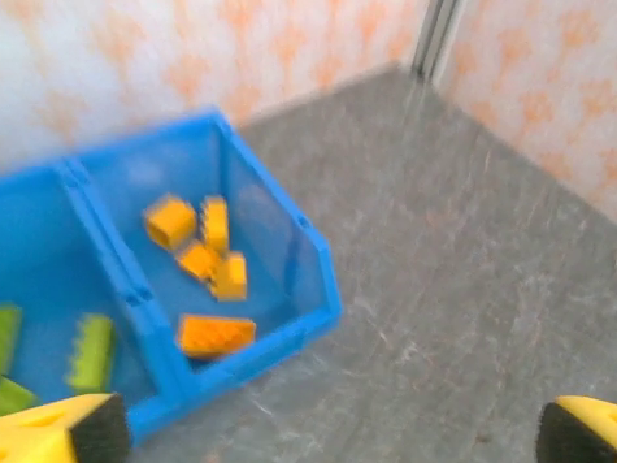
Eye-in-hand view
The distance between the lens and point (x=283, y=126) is 27.3 in.
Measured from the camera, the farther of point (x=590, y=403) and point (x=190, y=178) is point (x=190, y=178).
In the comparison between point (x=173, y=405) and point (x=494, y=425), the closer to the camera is point (x=173, y=405).
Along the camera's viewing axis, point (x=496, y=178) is 26.4 in out.
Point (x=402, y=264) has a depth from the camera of 22.2 in.
